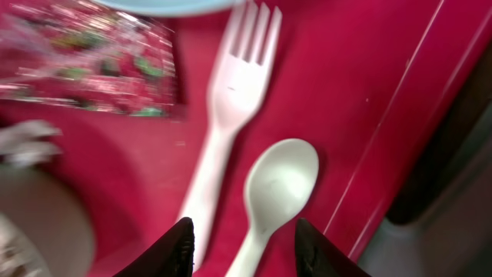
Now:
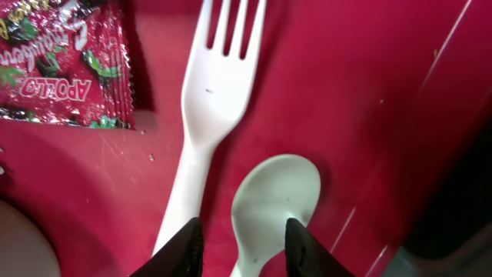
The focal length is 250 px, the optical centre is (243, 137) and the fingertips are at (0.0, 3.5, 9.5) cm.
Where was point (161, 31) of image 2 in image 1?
[198, 44]
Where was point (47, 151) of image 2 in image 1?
[95, 135]
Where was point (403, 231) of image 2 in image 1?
[385, 205]
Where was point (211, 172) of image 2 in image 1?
[231, 153]
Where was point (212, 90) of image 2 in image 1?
[234, 88]
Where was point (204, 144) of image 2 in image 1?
[227, 130]
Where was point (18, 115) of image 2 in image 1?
[79, 105]
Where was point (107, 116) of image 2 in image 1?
[151, 107]
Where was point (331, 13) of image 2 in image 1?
[328, 32]
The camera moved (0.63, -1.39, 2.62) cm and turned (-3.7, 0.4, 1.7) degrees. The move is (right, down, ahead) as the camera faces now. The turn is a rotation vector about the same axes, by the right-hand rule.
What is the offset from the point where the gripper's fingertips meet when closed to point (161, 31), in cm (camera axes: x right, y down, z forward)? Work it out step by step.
In image 1: (198, 44)
Lens distortion: small
Without the rotation = (198, 44) rotated by (3.7, -0.4, -1.7) degrees = (192, 26)
Disparity in x = 192 − 161 = 31 px
Pixels from centre = 192 − 243 = -51 px
Depth = (focal length × move right − pixels from centre × move ahead) ÷ disparity = (250 × 0.63 − (-51) × 2.62) ÷ 31 = (157.5 − (-133.62)) ÷ 31 = 291.12 ÷ 31 = 9.4 cm
Right of the camera = (x − centre x) × depth ÷ focal length = (161 − 243) × 9.4 ÷ 250 = -3.1 cm
Down from the camera = (y − centre y) × depth ÷ focal length = (31 − 137) × 9.4 ÷ 250 = -4.0 cm
From the fingertips = (right, down, depth) − fingertips = (-3.1, -4.0, 9.4) − (0.0, 3.5, 9.5) = (-3.1, -7.5, -0.1) cm
Is that point where the fingertips would close? no
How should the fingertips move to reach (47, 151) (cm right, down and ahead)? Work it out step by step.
In image 1: (95, 135)
Lens distortion: small
Without the rotation = (95, 135) rotated by (3.7, -0.4, -1.7) degrees = (92, 123)
Disparity in x = 92 − 47 = 45 px
Pixels from centre = 92 − 243 = -151 px
Depth = (focal length × move right − pixels from centre × move ahead) ÷ disparity = (250 × 0.63 − (-151) × 2.62) ÷ 45 = (157.5 − (-395.62)) ÷ 45 = 553.12 ÷ 45 = 12.3 cm
Right of the camera ≈ -9.8 cm
Down from the camera ≈ 0.7 cm
From the fingertips = (right, down, depth) − fingertips = (-9.8, 0.7, 12.3) − (0.0, 3.5, 9.5) = (-9.8, -2.8, 2.8) cm
Is that point where the fingertips would close? no
